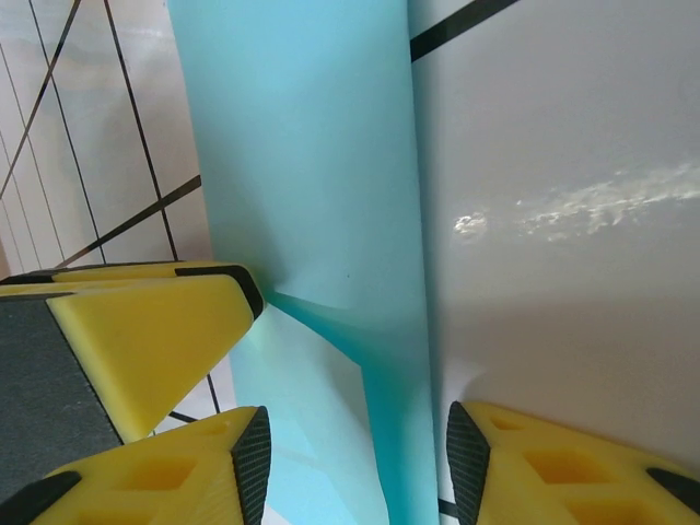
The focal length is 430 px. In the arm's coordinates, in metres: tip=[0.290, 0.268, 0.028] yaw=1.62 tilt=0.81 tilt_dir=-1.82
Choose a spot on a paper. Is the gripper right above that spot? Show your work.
Paper: at (306, 164)
Going straight down, the gripper lands at: (404, 398)
Offset right in the image ≈ -0.030 m
Offset up in the image ≈ 0.055 m
Image right, in the arm's axes = (cos(yaw), sin(yaw)) = (cos(1.62), sin(1.62)) = (-0.049, 0.999)
Image up, in the arm's axes = (-sin(yaw), cos(yaw)) = (-0.999, -0.049)
Move = offset right × image right + offset up × image up = -0.030 × (-0.049, 0.999) + 0.055 × (-0.999, -0.049) = (-0.053, -0.033) m
New position = tip + move = (0.290, 0.268) + (-0.053, -0.033) = (0.237, 0.235) m
Length of the move = √((-0.053)² + (-0.033)²) = 0.062 m
Lined up (within 0.02 m)? 0.062 ≥ 0.02, so no
